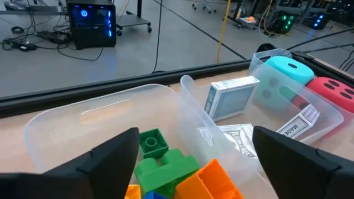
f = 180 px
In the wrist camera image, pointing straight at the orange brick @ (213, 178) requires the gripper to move down.
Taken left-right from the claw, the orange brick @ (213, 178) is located 0.020 meters right.
